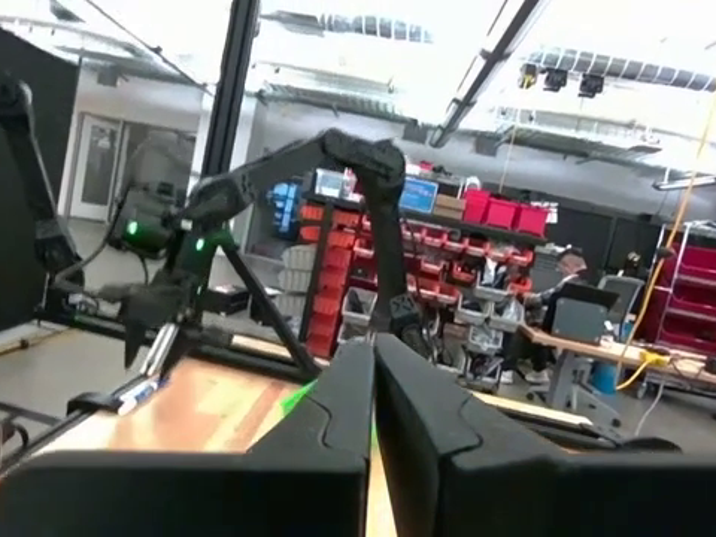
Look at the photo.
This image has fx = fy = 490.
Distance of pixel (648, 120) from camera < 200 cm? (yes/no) no
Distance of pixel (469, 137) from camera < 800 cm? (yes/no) yes
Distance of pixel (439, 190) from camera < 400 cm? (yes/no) yes
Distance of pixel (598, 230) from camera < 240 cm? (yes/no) no
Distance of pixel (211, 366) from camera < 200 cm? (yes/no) yes
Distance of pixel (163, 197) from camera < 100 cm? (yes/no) yes
